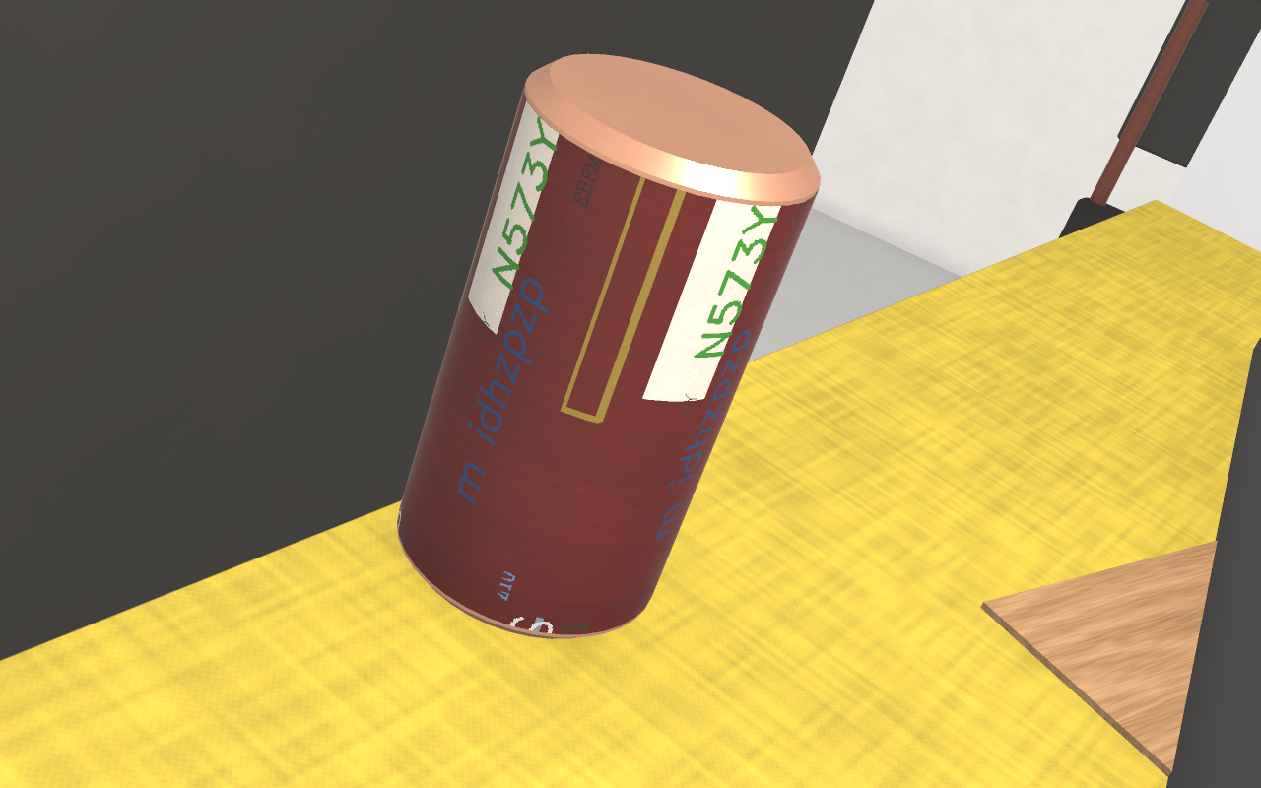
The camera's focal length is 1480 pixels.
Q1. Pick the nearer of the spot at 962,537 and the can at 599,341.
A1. The can at 599,341

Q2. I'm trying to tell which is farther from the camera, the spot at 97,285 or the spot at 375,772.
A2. The spot at 97,285

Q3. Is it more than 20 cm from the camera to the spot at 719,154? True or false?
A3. True

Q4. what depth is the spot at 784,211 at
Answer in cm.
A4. About 30 cm

